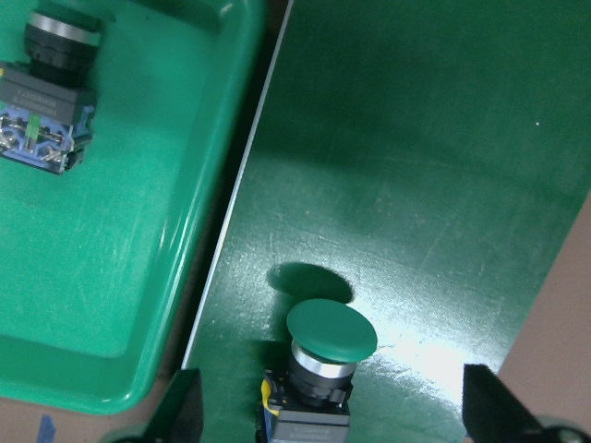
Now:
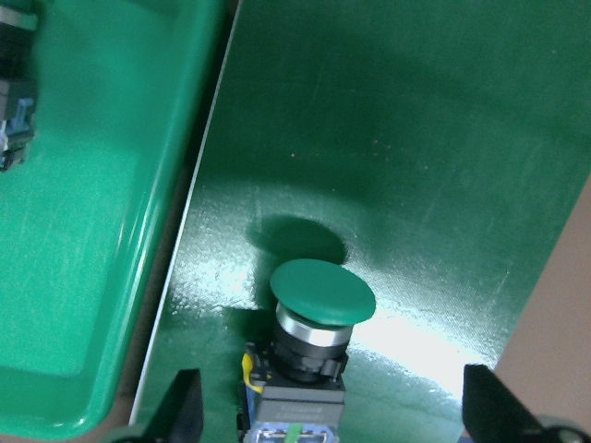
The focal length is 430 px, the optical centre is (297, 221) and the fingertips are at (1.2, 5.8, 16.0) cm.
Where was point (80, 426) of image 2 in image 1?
[126, 401]
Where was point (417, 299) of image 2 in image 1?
[416, 333]
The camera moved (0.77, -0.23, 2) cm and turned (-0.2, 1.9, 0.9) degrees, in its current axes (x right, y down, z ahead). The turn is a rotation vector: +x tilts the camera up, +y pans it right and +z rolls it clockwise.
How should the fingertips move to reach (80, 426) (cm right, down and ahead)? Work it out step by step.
Same point in image 1: (126, 401)
Lens distortion: small
Corrected for the turn = (126, 401) rotated by (0.2, -1.9, -0.9) degrees = (112, 405)
Disparity in x = 112 − 80 = 32 px
Pixels from centre = 112 − 297 = -185 px
Depth = (focal length × move right − pixels from centre × move ahead) ÷ disparity = (430 × 0.77 − (-185) × 2) ÷ 32 = (331.1 − (-370)) ÷ 32 = 701.1 ÷ 32 = 21.9 cm
Right of the camera = (x − centre x) × depth ÷ focal length = (80 − 297) × 21.9 ÷ 430 = -11.1 cm
Down from the camera = (y − centre y) × depth ÷ focal length = (426 − 221) × 21.9 ÷ 430 = 10.4 cm
From the fingertips = (right, down, depth) − fingertips = (-11.1, 10.4, 21.9) − (1.2, 5.8, 16.0) = (-12.3, 4.6, 5.9) cm
Is that point where the fingertips would close? no
